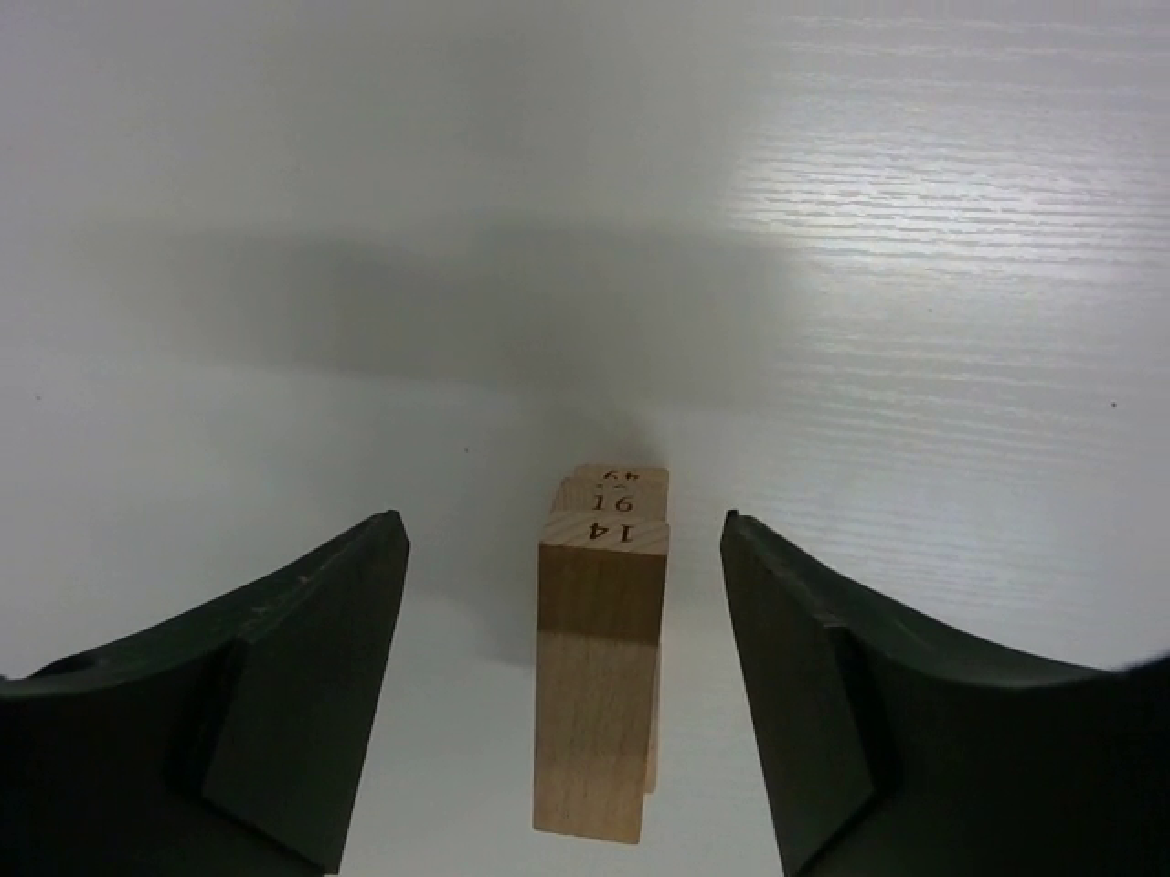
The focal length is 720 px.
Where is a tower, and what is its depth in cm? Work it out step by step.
Position in the image: (600, 676)
Edge pixels: (537, 650), (661, 655)
Size in the image = √((661 − 537)² + (655 − 650)²) = 124 px
Actual size ≈ 2.4 cm
Distance from the camera = focal length × actual size / size in the image = 720 × 2.4 / 124 = 13.9 cm
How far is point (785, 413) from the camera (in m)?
0.179
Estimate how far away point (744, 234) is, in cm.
16.5
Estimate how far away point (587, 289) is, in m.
0.174
